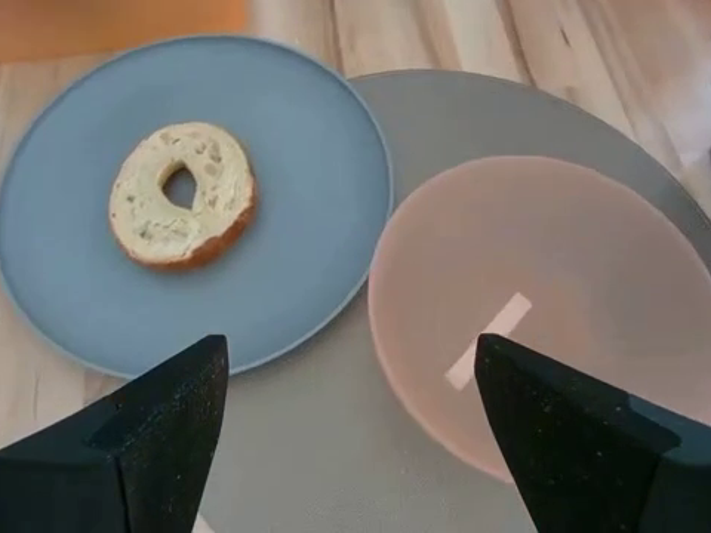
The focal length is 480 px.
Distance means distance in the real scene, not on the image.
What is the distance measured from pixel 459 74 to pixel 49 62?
33.3 centimetres

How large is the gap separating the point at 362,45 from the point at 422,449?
31.2 centimetres

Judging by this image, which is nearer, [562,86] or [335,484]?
[335,484]

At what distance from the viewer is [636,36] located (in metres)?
0.417

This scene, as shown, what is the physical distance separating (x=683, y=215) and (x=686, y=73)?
134 mm

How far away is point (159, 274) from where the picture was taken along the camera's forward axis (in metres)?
0.301

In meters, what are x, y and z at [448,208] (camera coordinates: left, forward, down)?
(-0.051, 0.277, -0.033)

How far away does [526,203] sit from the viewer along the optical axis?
0.955ft

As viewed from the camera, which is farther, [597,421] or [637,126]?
[637,126]

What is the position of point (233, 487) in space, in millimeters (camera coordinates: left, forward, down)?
(68, 260, 122)

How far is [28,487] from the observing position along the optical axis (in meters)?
0.040

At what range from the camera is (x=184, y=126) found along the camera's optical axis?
33.2cm

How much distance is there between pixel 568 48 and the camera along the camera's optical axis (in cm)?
40.8

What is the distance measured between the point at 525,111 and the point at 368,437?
267mm

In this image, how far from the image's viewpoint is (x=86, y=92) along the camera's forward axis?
1.141 ft

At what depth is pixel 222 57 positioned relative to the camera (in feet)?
1.207

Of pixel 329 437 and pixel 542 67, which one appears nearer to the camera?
pixel 329 437
